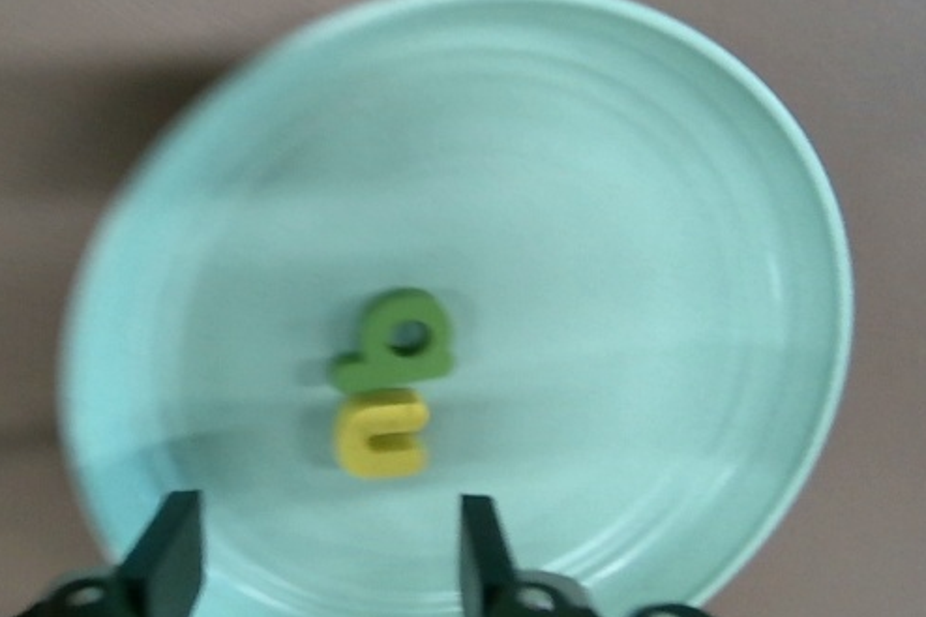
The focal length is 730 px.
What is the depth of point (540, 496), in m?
0.220
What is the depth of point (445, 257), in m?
0.191
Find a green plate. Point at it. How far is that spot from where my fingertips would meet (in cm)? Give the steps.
Where the fingertips would meet: at (335, 533), depth ≈ 16.4 cm
Green plate: at (538, 154), depth ≈ 18.6 cm
Ahead = object depth - fingertip depth = 18.6 - 16.4 = 2.2 cm
Right of the fingertips ≈ 5.1 cm
Down from the fingertips ≈ -8.9 cm
Distance = √(ahead² + right² + down²) = √(2.2² + 5.1² + (-8.9)²) = 10.5 cm
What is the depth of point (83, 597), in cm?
11.4
